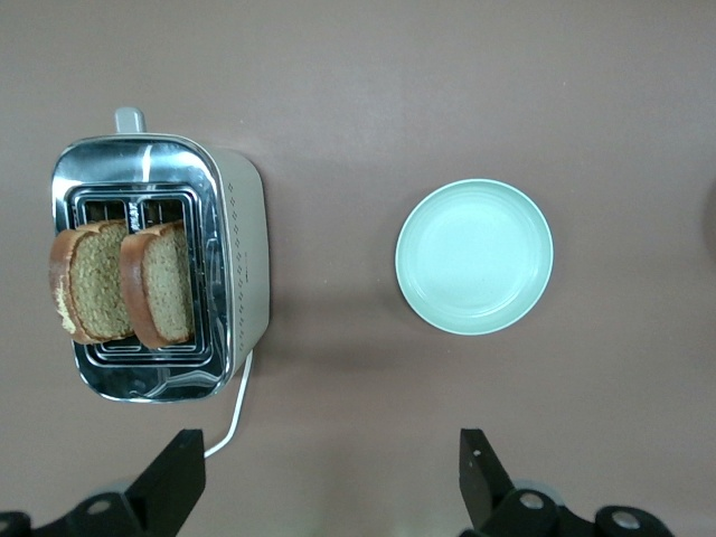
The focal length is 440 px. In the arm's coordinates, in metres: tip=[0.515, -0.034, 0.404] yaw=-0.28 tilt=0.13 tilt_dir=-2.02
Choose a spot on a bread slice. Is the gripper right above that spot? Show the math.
Bread slice: pixel (85, 252)
Going straight down, the gripper lands at: (360, 254)
Gap right in the picture ≈ -0.223 m
Gap up in the picture ≈ 0.042 m
Picture right, in the arm's axes = (cos(yaw), sin(yaw)) = (cos(-0.28), sin(-0.28)) = (0.961, -0.276)
Picture up, in the arm's axes = (-sin(yaw), cos(yaw)) = (0.276, 0.961)
Move = gap right × picture right + gap up × picture up = -0.223 × (0.961, -0.276) + 0.042 × (0.276, 0.961) = (-0.203, 0.102) m
New position = tip + move = (0.515, -0.034) + (-0.203, 0.102) = (0.312, 0.068) m
Distance to move = √((-0.203)² + 0.102²) = 0.227 m
Lined up (within 0.02 m)? 0.227 ≥ 0.02, so no
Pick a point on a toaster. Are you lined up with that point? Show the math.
Toaster: pixel (135, 176)
Going straight down, the gripper lands at: (360, 254)
Gap right in the picture ≈ -0.188 m
Gap up in the picture ≈ 0.103 m
Picture right, in the arm's axes = (cos(yaw), sin(yaw)) = (cos(-0.28), sin(-0.28)) = (0.961, -0.276)
Picture up, in the arm's axes = (-sin(yaw), cos(yaw)) = (0.276, 0.961)
Move = gap right × picture right + gap up × picture up = -0.188 × (0.961, -0.276) + 0.103 × (0.276, 0.961) = (-0.152, 0.151) m
New position = tip + move = (0.515, -0.034) + (-0.152, 0.151) = (0.363, 0.117) m
Distance to move = √((-0.152)² + 0.151²) = 0.214 m
Lined up (within 0.02 m)? 0.214 ≥ 0.02, so no
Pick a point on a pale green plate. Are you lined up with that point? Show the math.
Pale green plate: pixel (476, 251)
Going straight down, the gripper lands at: (360, 254)
Gap right in the picture ≈ 0.150 m
Gap up in the picture ≈ 0.003 m
Picture right, in the arm's axes = (cos(yaw), sin(yaw)) = (cos(-0.28), sin(-0.28)) = (0.961, -0.276)
Picture up, in the arm's axes = (-sin(yaw), cos(yaw)) = (0.276, 0.961)
Move = gap right × picture right + gap up × picture up = 0.150 × (0.961, -0.276) + 0.003 × (0.276, 0.961) = (0.145, -0.039) m
New position = tip + move = (0.515, -0.034) + (0.145, -0.039) = (0.660, -0.073) m
Distance to move = √(0.145² + (-0.039)²) = 0.150 m
Lined up (within 0.02 m)? 0.150 ≥ 0.02, so no
